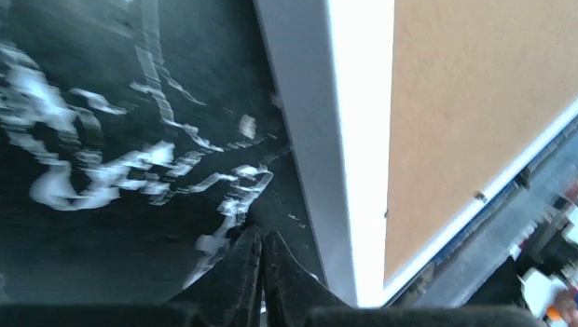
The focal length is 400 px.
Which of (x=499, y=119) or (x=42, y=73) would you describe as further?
(x=499, y=119)

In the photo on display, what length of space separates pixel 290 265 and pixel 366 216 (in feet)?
0.183

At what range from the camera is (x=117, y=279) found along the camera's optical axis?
0.113m

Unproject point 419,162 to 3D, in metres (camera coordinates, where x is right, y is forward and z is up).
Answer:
(0.052, 0.166, 0.000)

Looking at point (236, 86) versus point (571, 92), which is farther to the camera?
point (571, 92)

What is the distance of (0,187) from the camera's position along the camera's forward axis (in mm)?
77

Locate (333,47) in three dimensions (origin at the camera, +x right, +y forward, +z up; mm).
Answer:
(9, 88, 25)

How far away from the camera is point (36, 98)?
0.240ft

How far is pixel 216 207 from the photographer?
0.126 m

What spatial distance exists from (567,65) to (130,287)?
0.245m

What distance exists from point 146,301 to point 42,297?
0.117 ft

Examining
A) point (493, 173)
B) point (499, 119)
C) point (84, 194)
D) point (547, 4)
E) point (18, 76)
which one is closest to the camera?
point (18, 76)

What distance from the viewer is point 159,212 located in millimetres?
110

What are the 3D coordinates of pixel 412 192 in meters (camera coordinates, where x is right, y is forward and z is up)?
(0.054, 0.179, -0.013)

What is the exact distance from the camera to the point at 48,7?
0.067 meters

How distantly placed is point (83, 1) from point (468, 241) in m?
0.461

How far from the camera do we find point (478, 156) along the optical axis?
21.6 cm

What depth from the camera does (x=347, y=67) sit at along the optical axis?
94 mm

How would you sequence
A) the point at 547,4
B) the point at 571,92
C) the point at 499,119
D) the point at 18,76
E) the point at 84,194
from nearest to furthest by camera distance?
the point at 18,76 → the point at 84,194 → the point at 547,4 → the point at 499,119 → the point at 571,92

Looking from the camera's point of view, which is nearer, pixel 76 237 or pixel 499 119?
pixel 76 237

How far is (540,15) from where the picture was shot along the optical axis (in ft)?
0.536

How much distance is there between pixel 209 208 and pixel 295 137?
3.5cm

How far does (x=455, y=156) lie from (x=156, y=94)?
5.78 inches
